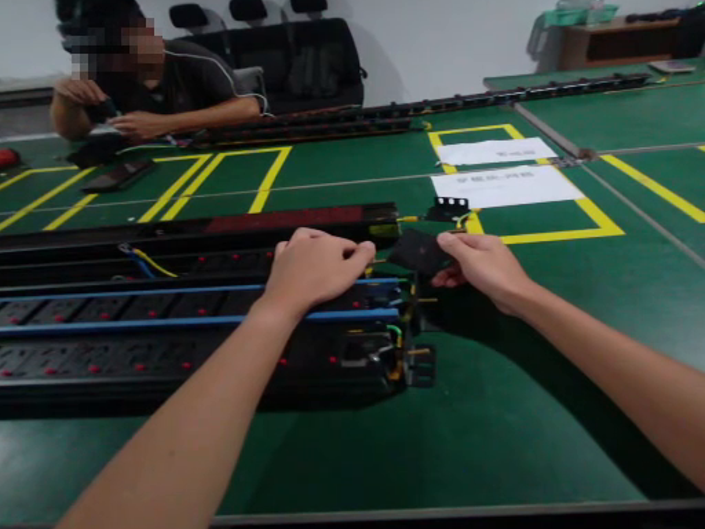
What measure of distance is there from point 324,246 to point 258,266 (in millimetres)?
117

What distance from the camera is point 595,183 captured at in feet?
2.09

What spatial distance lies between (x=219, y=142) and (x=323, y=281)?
2.579 ft

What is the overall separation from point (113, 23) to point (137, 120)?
35.7 centimetres

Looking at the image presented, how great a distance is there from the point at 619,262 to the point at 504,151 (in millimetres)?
409

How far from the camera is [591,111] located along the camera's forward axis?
935 mm

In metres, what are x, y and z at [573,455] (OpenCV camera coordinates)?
(0.157, 0.176, 0.331)

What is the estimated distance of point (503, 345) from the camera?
1.384 feet

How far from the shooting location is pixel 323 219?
56.6cm

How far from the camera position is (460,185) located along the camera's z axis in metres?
0.69

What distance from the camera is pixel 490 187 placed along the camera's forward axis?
2.185ft

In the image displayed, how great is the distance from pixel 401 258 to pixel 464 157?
412 mm

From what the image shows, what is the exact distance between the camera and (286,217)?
22.61 inches

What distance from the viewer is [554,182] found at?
0.65 meters

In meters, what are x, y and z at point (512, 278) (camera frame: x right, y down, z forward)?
(0.150, 0.016, 0.400)

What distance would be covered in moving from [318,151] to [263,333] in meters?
0.67

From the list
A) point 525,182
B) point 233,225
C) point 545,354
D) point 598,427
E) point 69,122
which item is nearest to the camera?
point 598,427

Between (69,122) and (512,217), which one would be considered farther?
(69,122)

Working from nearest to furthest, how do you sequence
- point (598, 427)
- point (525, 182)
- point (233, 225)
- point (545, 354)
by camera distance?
point (598, 427), point (545, 354), point (233, 225), point (525, 182)

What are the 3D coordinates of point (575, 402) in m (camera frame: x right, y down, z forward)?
(0.177, 0.142, 0.361)

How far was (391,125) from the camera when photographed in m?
0.94
